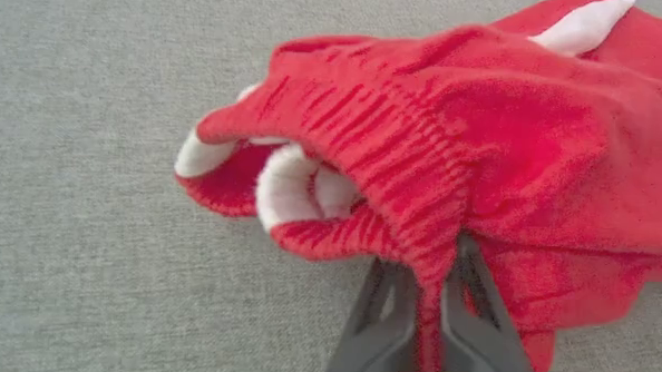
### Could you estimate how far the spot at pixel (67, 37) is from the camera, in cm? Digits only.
23.3

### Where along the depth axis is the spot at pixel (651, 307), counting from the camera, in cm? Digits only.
16.6

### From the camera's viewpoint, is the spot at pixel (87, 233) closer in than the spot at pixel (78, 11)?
yes

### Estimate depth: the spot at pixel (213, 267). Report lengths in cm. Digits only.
16.6

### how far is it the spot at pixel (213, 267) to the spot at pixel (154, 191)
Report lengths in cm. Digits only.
3.4

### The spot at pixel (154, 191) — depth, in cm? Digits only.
18.2

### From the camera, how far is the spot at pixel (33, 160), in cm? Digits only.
18.8

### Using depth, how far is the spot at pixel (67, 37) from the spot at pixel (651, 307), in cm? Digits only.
23.8

